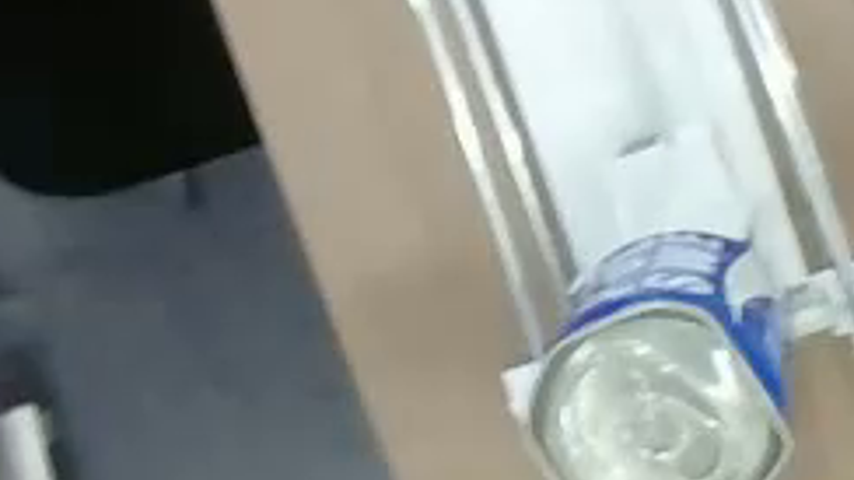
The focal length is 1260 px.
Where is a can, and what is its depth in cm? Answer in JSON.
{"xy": [659, 397], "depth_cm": 24.8}
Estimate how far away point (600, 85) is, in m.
0.365
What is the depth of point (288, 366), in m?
1.430
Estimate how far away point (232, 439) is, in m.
1.471
